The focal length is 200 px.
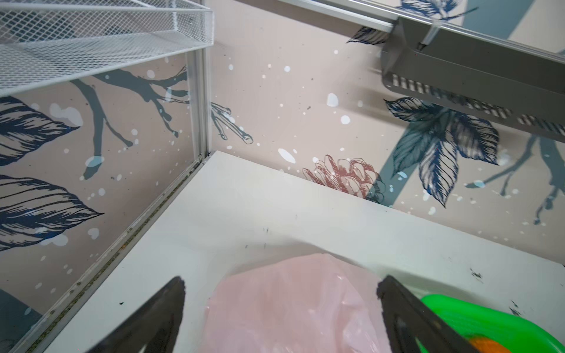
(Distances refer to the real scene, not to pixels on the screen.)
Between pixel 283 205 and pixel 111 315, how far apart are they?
0.376 m

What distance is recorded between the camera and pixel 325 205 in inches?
22.48

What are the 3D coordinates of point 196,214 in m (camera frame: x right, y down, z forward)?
(-0.198, 0.091, 0.461)

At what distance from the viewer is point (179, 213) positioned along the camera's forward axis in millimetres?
454

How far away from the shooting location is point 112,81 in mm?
328

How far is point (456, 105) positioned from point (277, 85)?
37.1 cm

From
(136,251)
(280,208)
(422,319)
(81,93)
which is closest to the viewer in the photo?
(422,319)

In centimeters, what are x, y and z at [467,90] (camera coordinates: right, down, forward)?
(27.6, -11.4, 29.4)

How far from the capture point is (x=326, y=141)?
0.572 m

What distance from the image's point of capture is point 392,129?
519mm

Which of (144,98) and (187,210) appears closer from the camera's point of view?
(144,98)

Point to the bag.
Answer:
(290, 305)

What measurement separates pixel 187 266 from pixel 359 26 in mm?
570

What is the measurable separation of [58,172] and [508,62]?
2.465ft

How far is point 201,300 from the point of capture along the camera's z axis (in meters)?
0.343

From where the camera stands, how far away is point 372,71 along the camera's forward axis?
46.0cm

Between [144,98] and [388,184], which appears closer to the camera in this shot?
[144,98]

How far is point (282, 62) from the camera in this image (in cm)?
48.3
